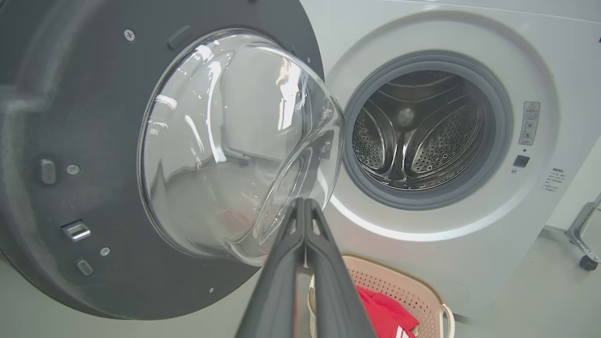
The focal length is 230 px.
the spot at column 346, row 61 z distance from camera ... 17.6 inches
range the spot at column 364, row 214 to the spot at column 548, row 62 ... 16.9 inches
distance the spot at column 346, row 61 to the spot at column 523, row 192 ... 17.0 inches
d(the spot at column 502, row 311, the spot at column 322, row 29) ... 36.3 inches
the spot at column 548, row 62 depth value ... 13.7 inches
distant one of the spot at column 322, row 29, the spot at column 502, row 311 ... The spot at column 502, row 311
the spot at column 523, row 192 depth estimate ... 17.1 inches
